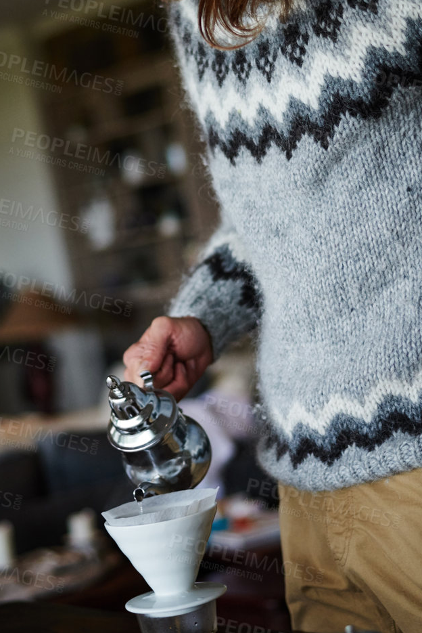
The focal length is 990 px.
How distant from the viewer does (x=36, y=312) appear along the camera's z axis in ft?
19.5

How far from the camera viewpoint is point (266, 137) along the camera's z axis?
996mm

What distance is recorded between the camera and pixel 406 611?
0.99m

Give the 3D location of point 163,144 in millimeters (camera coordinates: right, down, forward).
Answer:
(-299, -1091, 6227)

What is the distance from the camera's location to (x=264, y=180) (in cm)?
102

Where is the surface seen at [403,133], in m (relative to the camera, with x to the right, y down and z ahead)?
(0.18, -0.17, 0.94)

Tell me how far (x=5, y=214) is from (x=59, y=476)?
423cm

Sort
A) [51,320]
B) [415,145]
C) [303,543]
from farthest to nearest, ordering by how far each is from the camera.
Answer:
1. [51,320]
2. [303,543]
3. [415,145]

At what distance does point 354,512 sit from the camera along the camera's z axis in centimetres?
102

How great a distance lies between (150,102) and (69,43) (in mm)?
855

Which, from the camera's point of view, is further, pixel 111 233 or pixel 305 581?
pixel 111 233

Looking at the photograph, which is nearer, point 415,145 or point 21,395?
point 415,145

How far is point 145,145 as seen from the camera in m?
6.32

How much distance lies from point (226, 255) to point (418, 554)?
426 mm

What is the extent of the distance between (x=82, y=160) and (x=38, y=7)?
3.43ft

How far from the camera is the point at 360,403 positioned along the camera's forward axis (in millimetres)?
977

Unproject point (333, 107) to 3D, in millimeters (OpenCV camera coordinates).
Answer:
(118, -200, 941)

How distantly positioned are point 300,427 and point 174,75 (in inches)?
190

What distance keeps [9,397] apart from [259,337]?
5703mm

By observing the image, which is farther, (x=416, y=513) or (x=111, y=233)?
(x=111, y=233)

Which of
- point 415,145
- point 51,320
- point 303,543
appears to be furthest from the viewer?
point 51,320

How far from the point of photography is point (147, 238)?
641 centimetres

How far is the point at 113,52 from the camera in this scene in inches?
250
